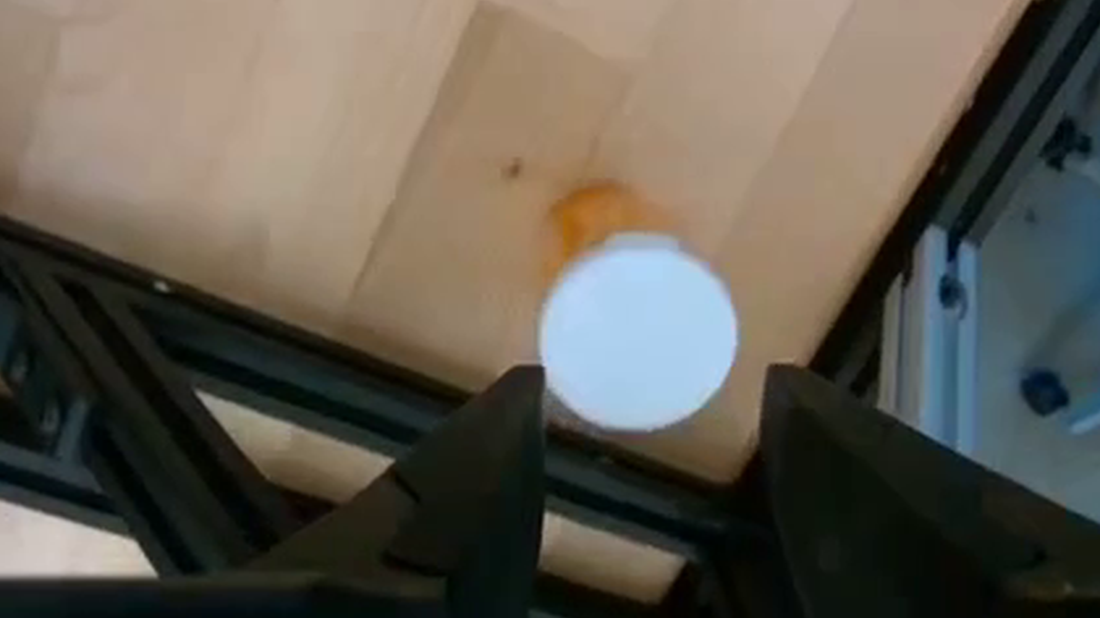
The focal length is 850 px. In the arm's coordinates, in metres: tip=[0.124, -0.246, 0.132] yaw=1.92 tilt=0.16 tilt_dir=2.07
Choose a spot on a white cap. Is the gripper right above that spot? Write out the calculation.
White cap: at (635, 315)
Spot straight below the gripper: (530, 167)
Gap right in the picture ≈ 0.017 m
Gap up in the picture ≈ -0.020 m
Picture right, in the arm's axes = (cos(yaw), sin(yaw)) = (cos(1.92), sin(1.92)) = (-0.342, 0.940)
Picture up, in the arm's axes = (-sin(yaw), cos(yaw)) = (-0.940, -0.342)
Move = gap right × picture right + gap up × picture up = 0.017 × (-0.342, 0.940) + (-0.020) × (-0.940, -0.342) = (0.013, 0.023) m
Target = tip + move = (0.124, -0.246) + (0.013, 0.023) = (0.137, -0.223) m
Distance to move = √(0.013² + 0.023²) = 0.026 m
Lined up (within 0.02 m)? 0.026 ≥ 0.02, so no
